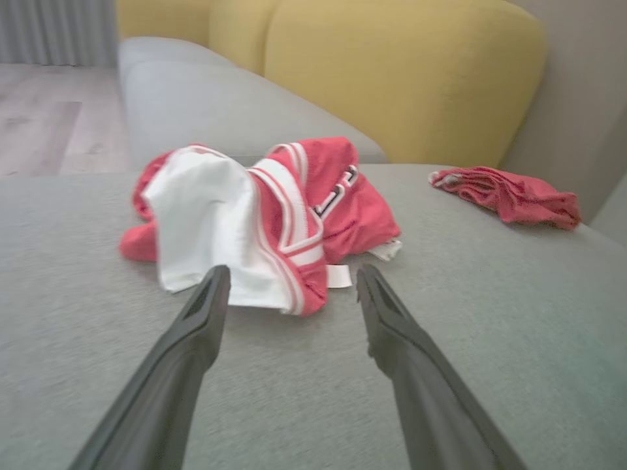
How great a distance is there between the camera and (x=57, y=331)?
177 mm

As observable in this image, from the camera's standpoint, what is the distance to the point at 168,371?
0.210 ft

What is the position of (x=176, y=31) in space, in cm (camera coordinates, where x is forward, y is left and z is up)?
(232.3, 101.7, 151.2)

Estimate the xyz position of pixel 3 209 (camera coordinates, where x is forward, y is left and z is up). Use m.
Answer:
(0.269, 0.287, 0.025)

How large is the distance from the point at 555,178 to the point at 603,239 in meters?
0.41

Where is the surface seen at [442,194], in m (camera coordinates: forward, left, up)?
(0.474, -0.185, 0.057)

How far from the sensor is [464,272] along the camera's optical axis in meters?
0.31

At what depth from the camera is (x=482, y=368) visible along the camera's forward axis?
0.23 meters

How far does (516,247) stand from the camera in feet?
1.26

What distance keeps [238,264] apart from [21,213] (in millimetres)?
232

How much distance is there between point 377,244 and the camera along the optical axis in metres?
0.28

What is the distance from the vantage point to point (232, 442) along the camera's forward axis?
0.506ft

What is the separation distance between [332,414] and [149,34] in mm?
2882

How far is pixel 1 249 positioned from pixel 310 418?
0.26 meters

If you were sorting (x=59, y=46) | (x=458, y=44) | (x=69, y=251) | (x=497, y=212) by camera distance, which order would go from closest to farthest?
(x=69, y=251) → (x=497, y=212) → (x=458, y=44) → (x=59, y=46)

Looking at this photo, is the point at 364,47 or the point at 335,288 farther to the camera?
the point at 364,47

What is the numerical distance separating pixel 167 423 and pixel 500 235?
1.397 feet

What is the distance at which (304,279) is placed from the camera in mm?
229

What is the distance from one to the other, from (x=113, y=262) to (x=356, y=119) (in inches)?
33.65

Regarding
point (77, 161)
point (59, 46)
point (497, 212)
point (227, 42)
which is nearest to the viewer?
point (497, 212)

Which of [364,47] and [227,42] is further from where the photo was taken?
[227,42]

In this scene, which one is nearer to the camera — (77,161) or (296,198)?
(296,198)

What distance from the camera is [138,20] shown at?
220.3 cm
